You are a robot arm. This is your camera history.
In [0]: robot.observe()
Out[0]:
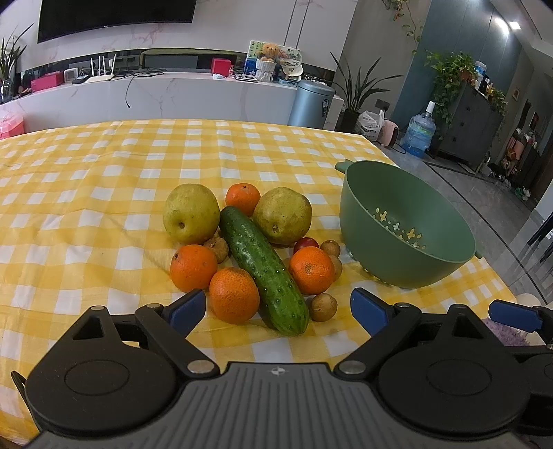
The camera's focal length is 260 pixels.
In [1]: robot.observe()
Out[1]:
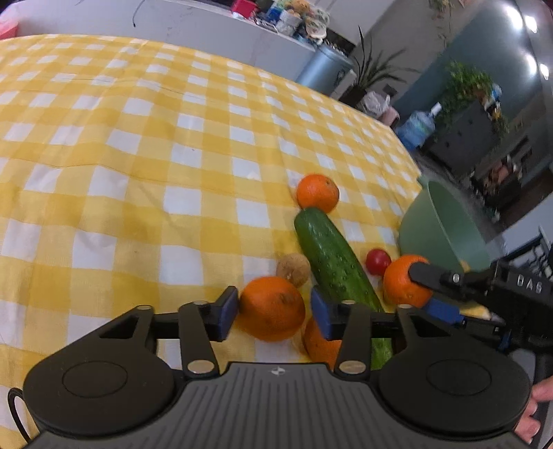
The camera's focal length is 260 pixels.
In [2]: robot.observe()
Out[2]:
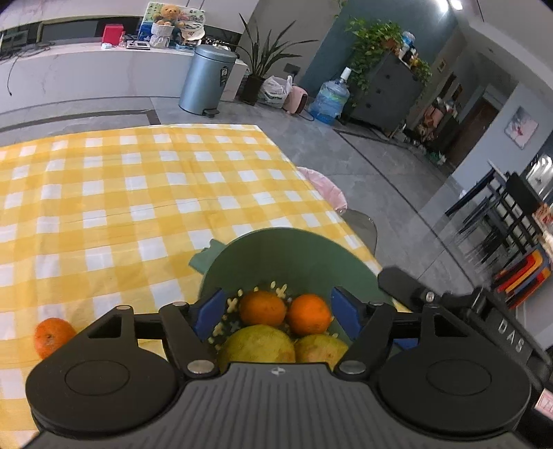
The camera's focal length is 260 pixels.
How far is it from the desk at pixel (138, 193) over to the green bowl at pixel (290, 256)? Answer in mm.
About 206 mm.

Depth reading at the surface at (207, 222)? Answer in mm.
Somewhere near 311 mm.

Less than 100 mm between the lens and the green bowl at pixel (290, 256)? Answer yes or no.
No.

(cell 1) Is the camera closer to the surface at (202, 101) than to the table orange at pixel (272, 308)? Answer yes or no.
No.

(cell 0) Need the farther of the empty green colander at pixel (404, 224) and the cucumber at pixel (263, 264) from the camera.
The farther one is the empty green colander.

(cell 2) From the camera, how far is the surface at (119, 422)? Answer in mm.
Its depth is about 35 mm.

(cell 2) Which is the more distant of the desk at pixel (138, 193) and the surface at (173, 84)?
The surface at (173, 84) is further away.

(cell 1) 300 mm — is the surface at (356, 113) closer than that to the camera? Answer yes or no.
No.

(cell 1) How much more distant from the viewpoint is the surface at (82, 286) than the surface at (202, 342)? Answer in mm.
By about 46 mm.

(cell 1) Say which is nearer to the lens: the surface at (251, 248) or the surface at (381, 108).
It looks like the surface at (251, 248) is nearer.

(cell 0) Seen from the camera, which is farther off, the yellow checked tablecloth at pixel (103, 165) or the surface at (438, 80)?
The surface at (438, 80) is more distant.

